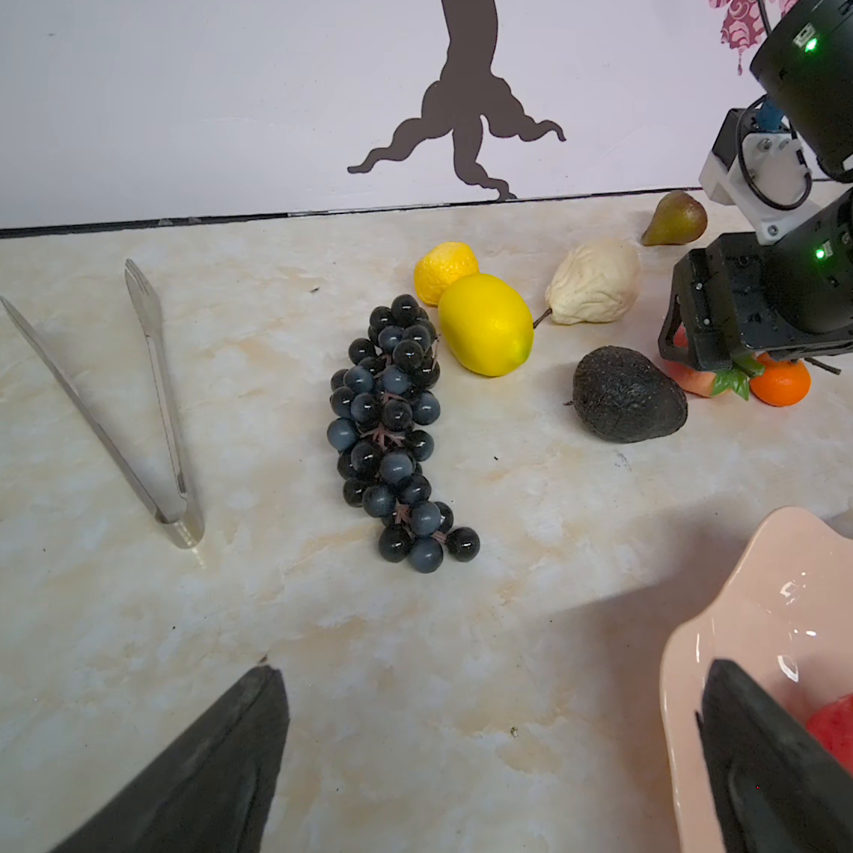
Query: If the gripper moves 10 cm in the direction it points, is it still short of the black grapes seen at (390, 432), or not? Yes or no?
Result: Yes
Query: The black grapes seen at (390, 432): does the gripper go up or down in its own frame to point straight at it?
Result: Shift down.
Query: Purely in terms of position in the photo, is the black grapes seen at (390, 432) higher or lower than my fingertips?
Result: The black grapes seen at (390, 432) is higher in the photo.
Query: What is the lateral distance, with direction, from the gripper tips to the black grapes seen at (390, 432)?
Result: Something like 0.056 m to the left.
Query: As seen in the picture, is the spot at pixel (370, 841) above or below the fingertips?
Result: The spot at pixel (370, 841) appears below the fingertips in the picture.
